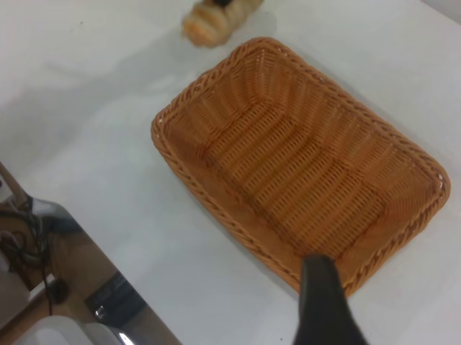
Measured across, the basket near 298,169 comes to 29 cm.
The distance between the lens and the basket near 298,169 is 56 cm.
